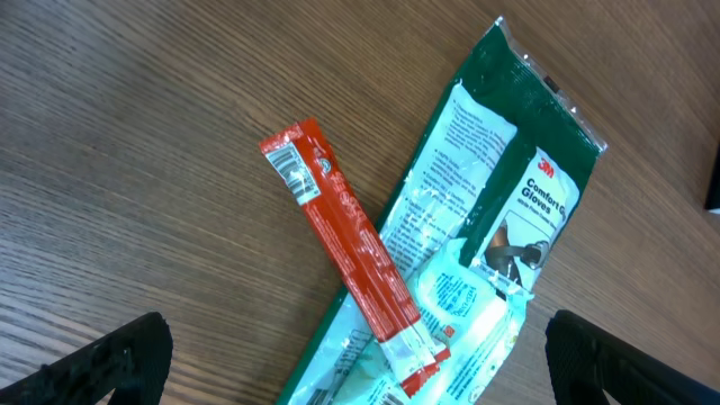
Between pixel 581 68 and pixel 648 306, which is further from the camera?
pixel 648 306

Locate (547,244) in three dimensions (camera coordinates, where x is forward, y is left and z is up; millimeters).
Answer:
(249, -127, -28)

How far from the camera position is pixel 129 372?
2.85 inches

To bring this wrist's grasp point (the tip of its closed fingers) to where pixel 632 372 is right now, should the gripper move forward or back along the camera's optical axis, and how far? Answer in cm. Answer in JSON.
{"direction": "back", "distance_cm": 3.2}

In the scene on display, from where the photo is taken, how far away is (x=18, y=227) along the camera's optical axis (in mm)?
158

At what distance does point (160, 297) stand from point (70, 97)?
100 millimetres

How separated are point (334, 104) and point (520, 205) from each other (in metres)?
0.14

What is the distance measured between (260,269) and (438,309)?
3.95 inches

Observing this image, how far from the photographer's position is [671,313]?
0.34m

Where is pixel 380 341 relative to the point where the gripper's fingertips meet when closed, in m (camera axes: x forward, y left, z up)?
(0.096, -0.011, -0.039)

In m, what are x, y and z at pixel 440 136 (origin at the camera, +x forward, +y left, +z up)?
(0.218, -0.047, 0.040)

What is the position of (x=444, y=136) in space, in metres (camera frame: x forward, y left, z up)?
(0.219, -0.050, 0.040)

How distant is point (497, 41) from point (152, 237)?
226 millimetres

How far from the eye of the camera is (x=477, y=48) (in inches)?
8.77

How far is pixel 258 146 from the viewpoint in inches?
7.48

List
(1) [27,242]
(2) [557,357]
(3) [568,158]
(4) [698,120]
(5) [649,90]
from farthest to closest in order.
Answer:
(4) [698,120]
(5) [649,90]
(3) [568,158]
(1) [27,242]
(2) [557,357]

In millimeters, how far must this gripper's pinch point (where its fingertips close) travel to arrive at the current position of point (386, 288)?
98

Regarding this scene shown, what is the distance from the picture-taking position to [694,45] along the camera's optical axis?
0.31 metres

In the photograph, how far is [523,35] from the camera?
0.24 m

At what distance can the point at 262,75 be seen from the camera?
187 millimetres

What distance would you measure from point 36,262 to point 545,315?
316 millimetres

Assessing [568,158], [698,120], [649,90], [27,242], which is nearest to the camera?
[27,242]

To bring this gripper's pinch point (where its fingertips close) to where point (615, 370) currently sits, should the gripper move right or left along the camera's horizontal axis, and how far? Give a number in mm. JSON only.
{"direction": "right", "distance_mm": 47}

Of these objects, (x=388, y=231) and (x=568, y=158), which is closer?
(x=388, y=231)

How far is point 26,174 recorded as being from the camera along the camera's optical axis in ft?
0.51

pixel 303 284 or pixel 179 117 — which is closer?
pixel 179 117

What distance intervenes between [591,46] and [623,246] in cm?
16.6
